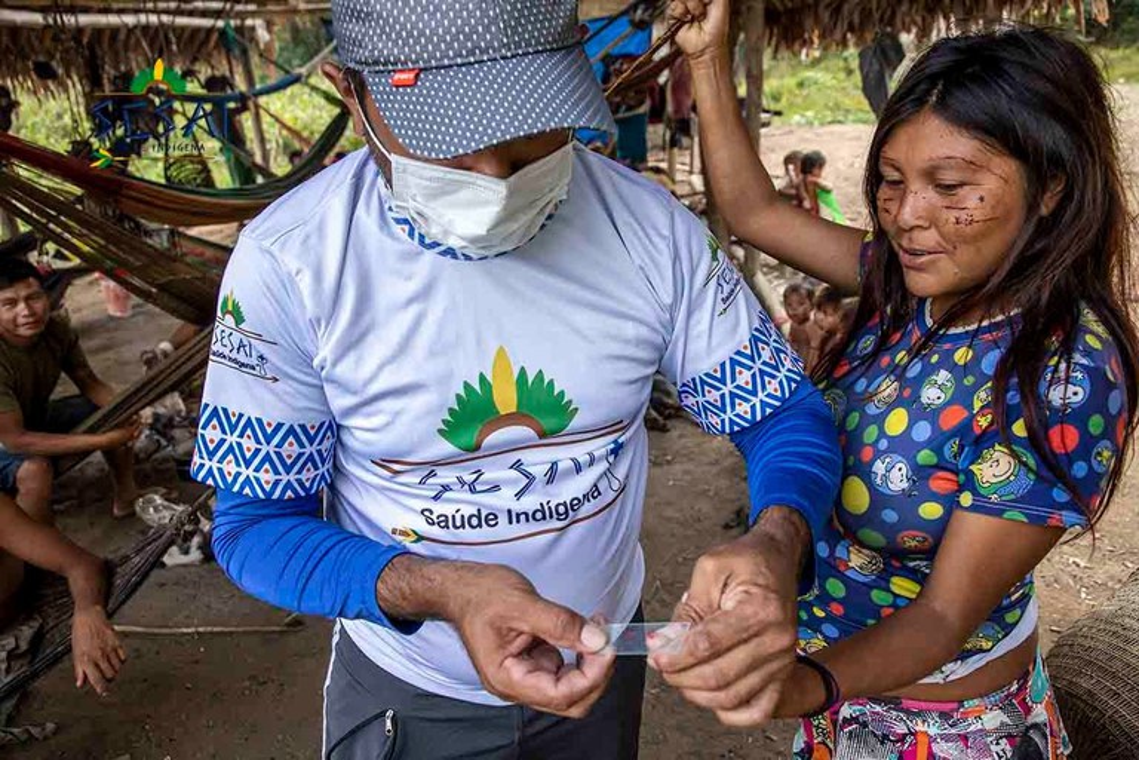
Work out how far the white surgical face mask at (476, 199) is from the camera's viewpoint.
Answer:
100.7 centimetres
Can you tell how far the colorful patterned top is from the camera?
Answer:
113.5 centimetres
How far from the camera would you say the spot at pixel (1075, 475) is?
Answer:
106.3 centimetres
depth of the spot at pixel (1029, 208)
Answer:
110.6 centimetres
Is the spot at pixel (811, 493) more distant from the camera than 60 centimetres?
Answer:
yes
